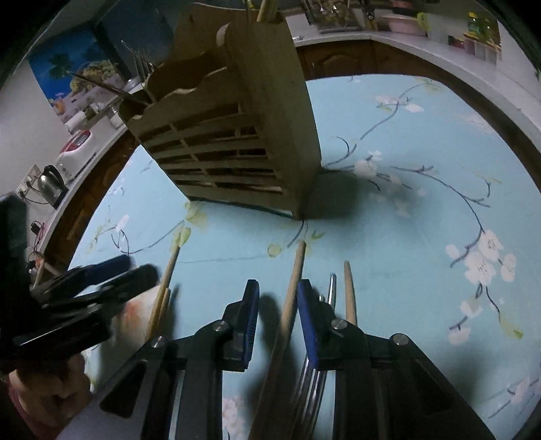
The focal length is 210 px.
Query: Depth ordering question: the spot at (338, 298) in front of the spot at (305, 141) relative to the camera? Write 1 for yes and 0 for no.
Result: 1
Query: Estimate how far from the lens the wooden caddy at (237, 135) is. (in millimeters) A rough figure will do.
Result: 111
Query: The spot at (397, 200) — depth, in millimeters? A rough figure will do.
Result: 136
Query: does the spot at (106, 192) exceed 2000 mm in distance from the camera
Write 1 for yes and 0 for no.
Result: 0
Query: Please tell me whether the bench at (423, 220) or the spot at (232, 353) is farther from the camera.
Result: bench at (423, 220)
